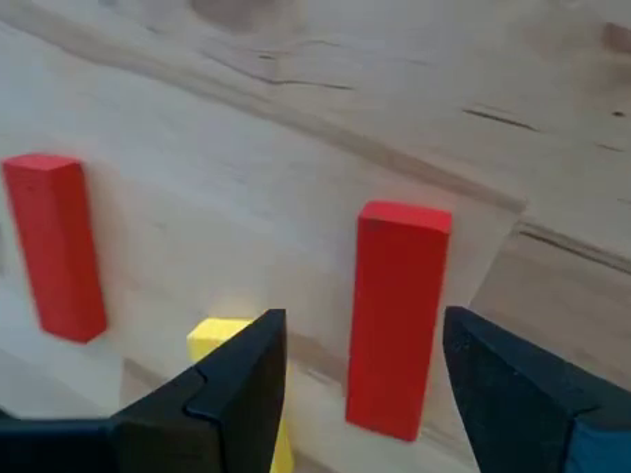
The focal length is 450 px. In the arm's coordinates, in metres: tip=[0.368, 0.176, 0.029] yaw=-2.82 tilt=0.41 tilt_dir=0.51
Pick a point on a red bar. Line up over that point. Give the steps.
Red bar: pixel (394, 320)
Spot straight below the gripper: (397, 281)
Error right in the picture ≈ 0.001 m
Error up in the picture ≈ -0.014 m
Picture right, in the arm's axes = (cos(yaw), sin(yaw)) = (cos(-2.82), sin(-2.82)) = (-0.949, -0.316)
Picture up, in the arm's axes = (-sin(yaw), cos(yaw)) = (0.316, -0.949)
Move = error right × picture right + error up × picture up = 0.001 × (-0.949, -0.316) + (-0.014) × (0.316, -0.949) = (-0.005, 0.013) m
New position = tip + move = (0.368, 0.176) + (-0.005, 0.013) = (0.363, 0.189) m
Distance to move = √((-0.005)² + 0.013²) = 0.014 m
Lined up to begin with (within 0.02 m)? 0.014 < 0.02, so yes
